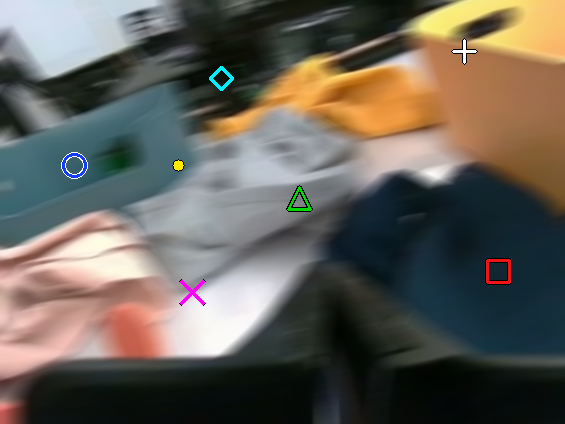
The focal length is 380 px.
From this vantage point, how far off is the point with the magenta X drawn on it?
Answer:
Roughly 33.6 centimeters.
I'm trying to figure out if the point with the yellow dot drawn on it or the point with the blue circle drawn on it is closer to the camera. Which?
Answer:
The point with the yellow dot drawn on it.
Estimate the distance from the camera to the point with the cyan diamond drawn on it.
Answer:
Roughly 68.1 centimeters.
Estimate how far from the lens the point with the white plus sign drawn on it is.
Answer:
Roughly 27.3 centimeters.
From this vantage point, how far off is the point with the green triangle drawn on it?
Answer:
Roughly 30.5 centimeters.
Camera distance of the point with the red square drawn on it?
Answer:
Roughly 22.9 centimeters.
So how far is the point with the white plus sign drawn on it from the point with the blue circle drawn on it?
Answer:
Roughly 53.6 centimeters.
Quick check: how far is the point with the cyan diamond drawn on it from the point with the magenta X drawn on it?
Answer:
Roughly 46.3 centimeters.
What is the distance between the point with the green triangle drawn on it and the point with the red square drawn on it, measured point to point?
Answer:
Roughly 14.8 centimeters.
